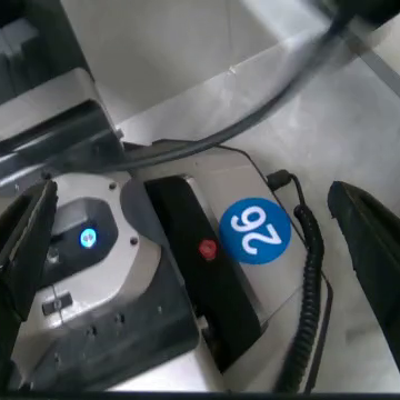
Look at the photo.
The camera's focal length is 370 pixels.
Prompt: I'm about to grab the round blue sticker at 261,231. How wide is it? Measure in centimetres.
Response: 9.6 cm.

